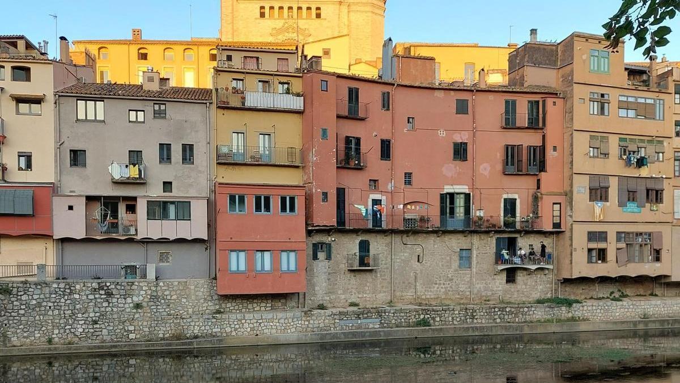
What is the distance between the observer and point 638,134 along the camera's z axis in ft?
120

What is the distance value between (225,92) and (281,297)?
36.3 feet

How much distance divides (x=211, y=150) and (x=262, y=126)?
300 centimetres

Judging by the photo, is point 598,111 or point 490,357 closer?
point 490,357

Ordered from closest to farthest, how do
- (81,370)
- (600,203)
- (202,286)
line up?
1. (81,370)
2. (202,286)
3. (600,203)

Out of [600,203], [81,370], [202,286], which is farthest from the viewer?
[600,203]

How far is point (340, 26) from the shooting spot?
63344 millimetres

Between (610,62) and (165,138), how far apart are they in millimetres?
25953

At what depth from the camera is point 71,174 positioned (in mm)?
30766

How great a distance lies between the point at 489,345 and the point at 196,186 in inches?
666

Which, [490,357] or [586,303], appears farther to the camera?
[586,303]

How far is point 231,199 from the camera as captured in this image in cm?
2992

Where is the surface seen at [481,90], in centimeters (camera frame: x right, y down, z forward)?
(838, -598, 3612)

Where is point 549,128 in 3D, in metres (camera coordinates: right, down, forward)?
(12.33, -3.70, 35.88)

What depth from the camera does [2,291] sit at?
2675cm

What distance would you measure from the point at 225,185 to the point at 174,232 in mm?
3754

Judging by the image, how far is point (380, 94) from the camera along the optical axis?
34.8m

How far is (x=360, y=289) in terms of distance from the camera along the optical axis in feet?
109

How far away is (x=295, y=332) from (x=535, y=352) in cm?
1142

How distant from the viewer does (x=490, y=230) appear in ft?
114

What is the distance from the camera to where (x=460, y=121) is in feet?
118

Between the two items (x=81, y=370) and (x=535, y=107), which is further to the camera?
(x=535, y=107)

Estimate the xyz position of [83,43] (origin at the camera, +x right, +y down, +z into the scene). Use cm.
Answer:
(-2419, -1390, 5750)
